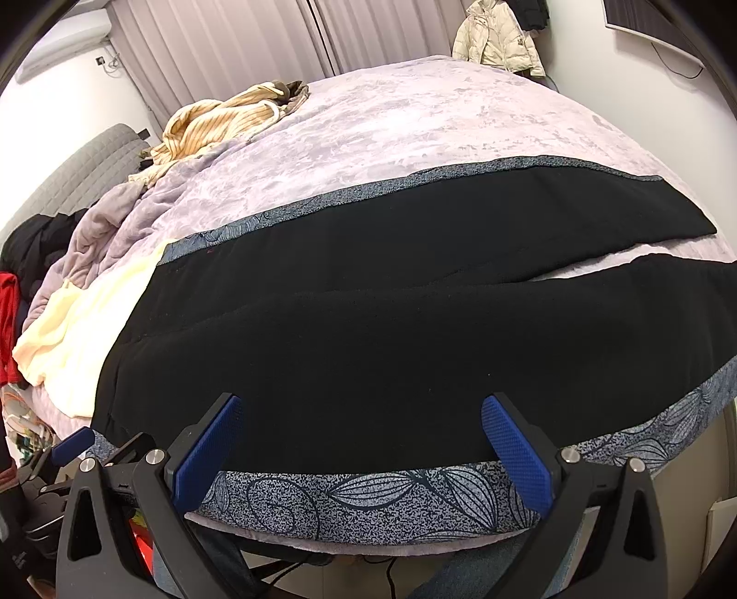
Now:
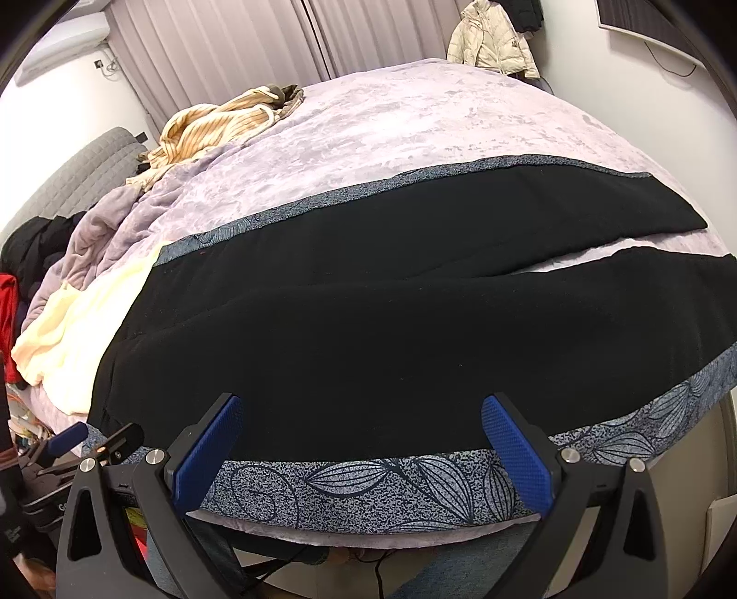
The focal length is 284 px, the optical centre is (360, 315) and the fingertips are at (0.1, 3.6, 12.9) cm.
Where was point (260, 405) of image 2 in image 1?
[276, 416]
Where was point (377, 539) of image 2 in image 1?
[396, 547]
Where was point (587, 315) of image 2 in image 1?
[609, 323]
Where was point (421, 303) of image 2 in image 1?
[444, 311]
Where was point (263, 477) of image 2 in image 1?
[281, 490]
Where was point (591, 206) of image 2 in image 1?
[608, 210]
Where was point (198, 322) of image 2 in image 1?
[206, 326]
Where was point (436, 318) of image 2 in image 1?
[460, 326]
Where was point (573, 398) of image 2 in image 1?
[596, 407]
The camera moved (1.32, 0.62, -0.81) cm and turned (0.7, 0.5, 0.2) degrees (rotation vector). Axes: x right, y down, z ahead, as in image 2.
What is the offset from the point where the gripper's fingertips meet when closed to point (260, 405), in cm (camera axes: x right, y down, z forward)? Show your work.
Same point in image 1: (276, 416)
Lens distortion: too large to triangulate
Depth by eye: about 16.9 cm
Right of the camera: about -6.5 cm
Down from the camera: about 5.8 cm
Offset = (right, down, depth) - fingertips = (-6.5, 5.8, 16.9) - (0.1, 3.6, 12.9) = (-6.6, 2.2, 4.0) cm
Would closing now pinch that exact spot? no
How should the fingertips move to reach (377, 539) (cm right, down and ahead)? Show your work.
Same point in image 1: (396, 547)
Lens distortion: too large to triangulate
Depth by eye: about 15.6 cm
Right of the camera: about 1.1 cm
Down from the camera: about 16.0 cm
Offset = (right, down, depth) - fingertips = (1.1, 16.0, 15.6) - (0.1, 3.6, 12.9) = (1.0, 12.4, 2.7) cm
Would closing now pinch that exact spot? no
